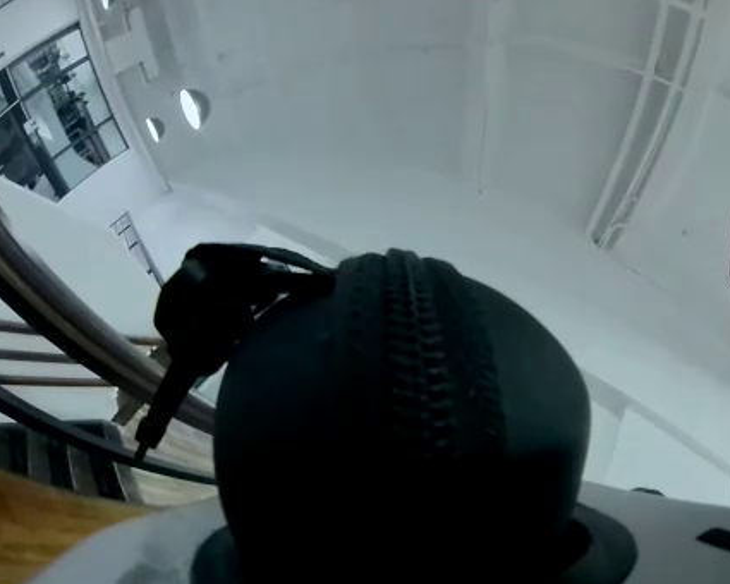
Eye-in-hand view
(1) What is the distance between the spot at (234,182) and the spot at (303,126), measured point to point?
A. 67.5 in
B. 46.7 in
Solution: B
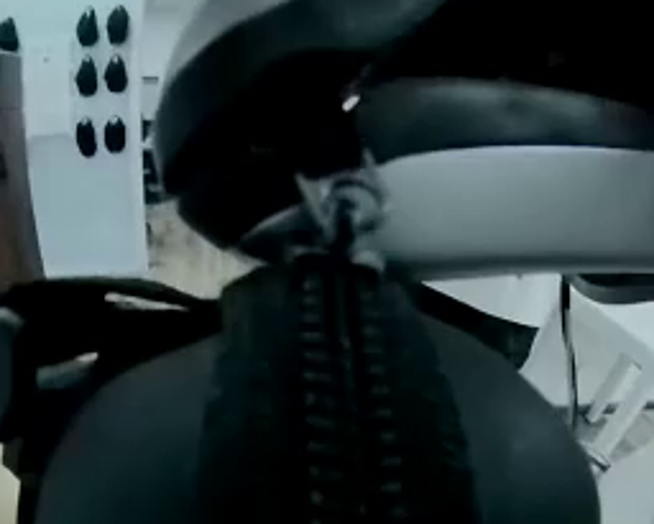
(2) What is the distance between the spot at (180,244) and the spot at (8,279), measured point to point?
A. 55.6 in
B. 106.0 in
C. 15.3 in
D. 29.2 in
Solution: B
